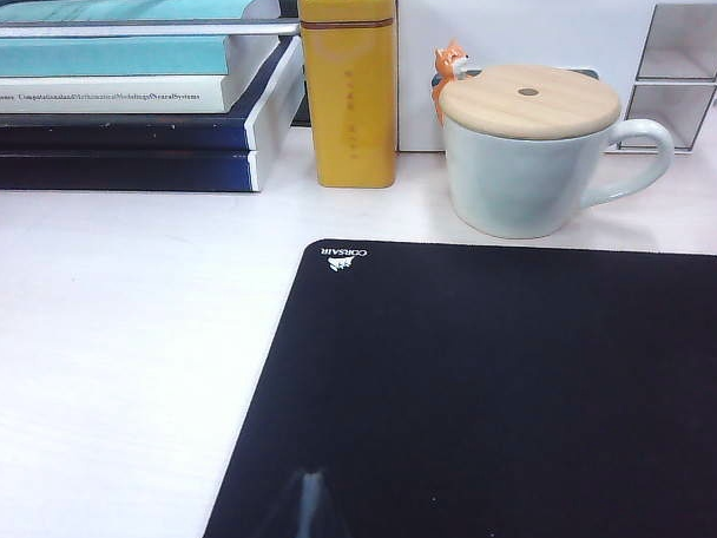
Question: For this photo, is the surface at column 261, row 237 or the surface at column 578, row 280 closer to the camera?
Answer: The surface at column 578, row 280, by the look of it.

Question: For this photo, is the surface at column 453, row 74 or the surface at column 328, row 424 closer to the camera?
Answer: The surface at column 328, row 424, by the look of it.

Question: For this photo, is the surface at column 510, row 222 or the surface at column 228, row 413 closer to the camera?
Answer: The surface at column 228, row 413, by the look of it.

Question: If I'm looking through this camera, how far away is the surface at column 219, row 366?
Answer: It's about 271 millimetres away.

Question: If I drew a straight line from the surface at column 219, row 366 to the surface at column 328, row 424, how long would it be?
Answer: Roughly 70 millimetres.

Question: Estimate the true distance between the surface at column 261, row 237 and the surface at column 510, row 222.
Answer: roughly 162 millimetres

Question: What's the spatial distance between the surface at column 453, row 74 and the surface at column 228, row 413?
Answer: My estimate is 246 millimetres.

